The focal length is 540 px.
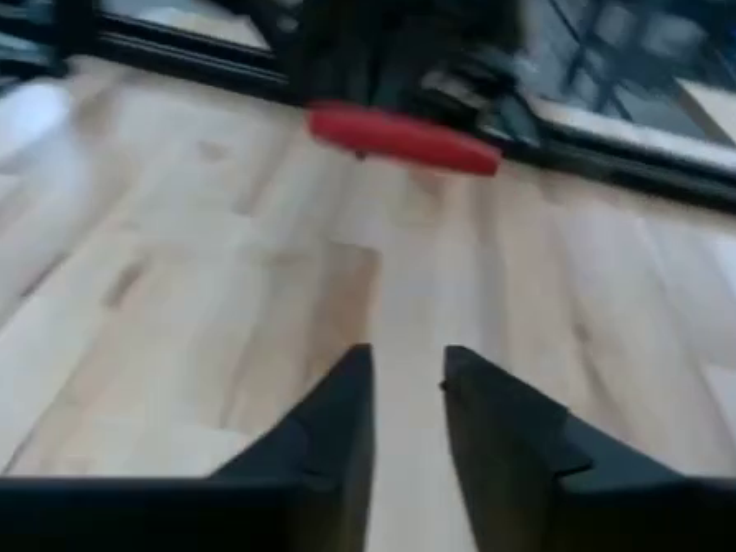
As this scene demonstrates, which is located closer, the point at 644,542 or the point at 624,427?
the point at 644,542

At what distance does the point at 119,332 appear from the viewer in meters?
0.273

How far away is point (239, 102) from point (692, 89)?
32.41 inches

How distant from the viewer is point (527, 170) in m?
0.508

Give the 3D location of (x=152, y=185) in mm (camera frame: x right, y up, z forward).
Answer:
(-152, 64, 372)

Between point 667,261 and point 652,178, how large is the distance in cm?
11.9

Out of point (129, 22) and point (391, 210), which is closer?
point (391, 210)

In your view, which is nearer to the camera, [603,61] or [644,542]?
[644,542]

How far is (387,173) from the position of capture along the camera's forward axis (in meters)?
0.451

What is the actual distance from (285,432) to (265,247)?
286mm

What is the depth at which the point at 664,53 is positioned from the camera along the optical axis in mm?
2416

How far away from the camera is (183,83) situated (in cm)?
50.2

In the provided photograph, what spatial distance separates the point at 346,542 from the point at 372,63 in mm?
240

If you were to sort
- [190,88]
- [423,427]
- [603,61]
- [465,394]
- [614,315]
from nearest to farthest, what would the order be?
1. [465,394]
2. [423,427]
3. [614,315]
4. [190,88]
5. [603,61]

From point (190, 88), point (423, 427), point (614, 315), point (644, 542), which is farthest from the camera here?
point (190, 88)

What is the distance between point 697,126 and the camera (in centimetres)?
87.9

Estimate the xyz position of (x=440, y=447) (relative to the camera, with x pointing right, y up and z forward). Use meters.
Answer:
(0.035, -0.084, 0.261)

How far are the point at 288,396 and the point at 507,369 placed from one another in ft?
0.422

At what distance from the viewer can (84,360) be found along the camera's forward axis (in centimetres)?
25.6

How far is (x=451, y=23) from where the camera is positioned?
0.894 ft

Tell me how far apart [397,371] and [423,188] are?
19.9cm

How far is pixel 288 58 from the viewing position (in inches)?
10.62

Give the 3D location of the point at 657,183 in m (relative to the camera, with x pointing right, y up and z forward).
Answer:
(0.281, 0.090, 0.518)
